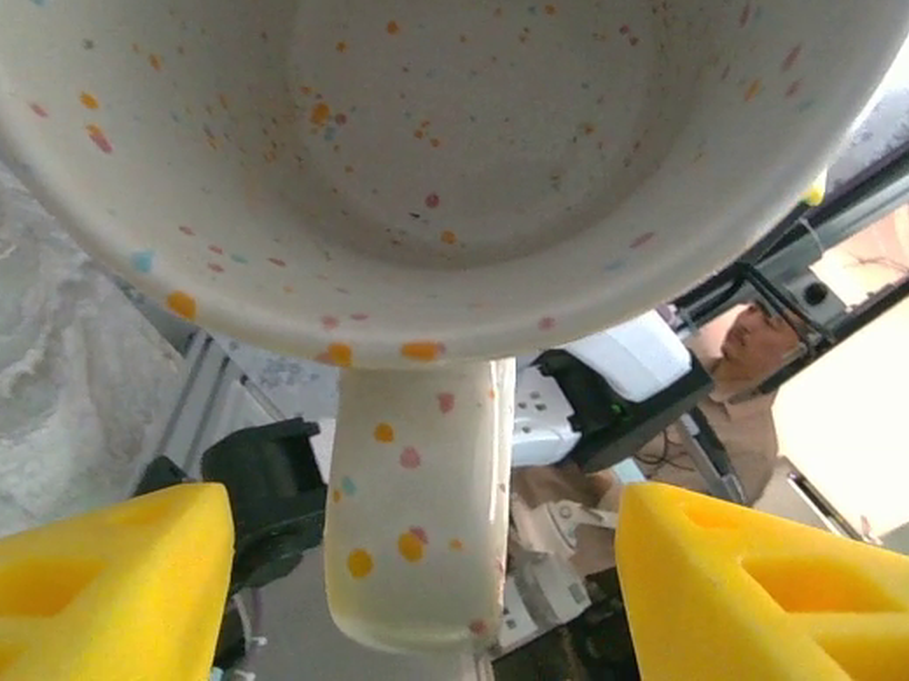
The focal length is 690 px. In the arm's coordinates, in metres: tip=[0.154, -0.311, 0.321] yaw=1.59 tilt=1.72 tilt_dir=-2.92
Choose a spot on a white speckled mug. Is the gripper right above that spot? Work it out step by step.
White speckled mug: at (411, 112)
Going straight down, the gripper lands: below the picture
Gap right in the picture: about -0.046 m
Gap up in the picture: about 0.053 m
Picture right, in the arm's axes = (cos(yaw), sin(yaw)) = (cos(1.59), sin(1.59)) = (-0.019, 1.000)
Picture up, in the arm's axes = (-sin(yaw), cos(yaw)) = (-1.000, -0.019)
Move = gap right * picture right + gap up * picture up = -0.046 * (-0.019, 1.000) + 0.053 * (-1.000, -0.019) = (-0.052, -0.047) m
Target = tip + move = (0.154, -0.311) + (-0.052, -0.047) = (0.102, -0.358) m
Distance to move = sqrt((-0.052)^2 + (-0.047)^2) = 0.070 m
Lined up (within 0.02 m)? 0.070 >= 0.02, so no
